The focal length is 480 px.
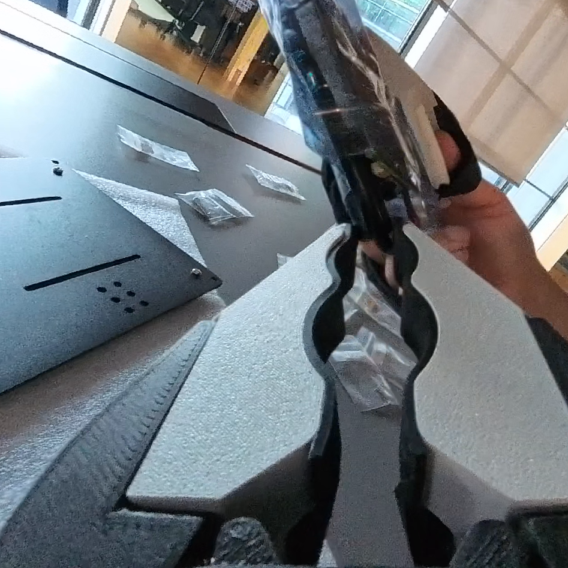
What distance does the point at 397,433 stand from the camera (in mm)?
281

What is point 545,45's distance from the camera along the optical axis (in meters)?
4.236

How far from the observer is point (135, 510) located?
7.0cm

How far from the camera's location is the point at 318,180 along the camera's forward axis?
25.63 inches

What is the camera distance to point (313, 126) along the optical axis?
12.1 centimetres

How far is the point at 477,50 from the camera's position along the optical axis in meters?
4.071

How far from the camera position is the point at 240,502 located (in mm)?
68

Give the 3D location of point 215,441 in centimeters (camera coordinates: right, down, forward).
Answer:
(-0.9, 2.3, 7.6)

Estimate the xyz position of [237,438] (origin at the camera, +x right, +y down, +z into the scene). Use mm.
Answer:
(-6, 23, 76)

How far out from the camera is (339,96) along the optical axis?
4.60 inches

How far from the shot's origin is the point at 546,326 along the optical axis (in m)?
0.086
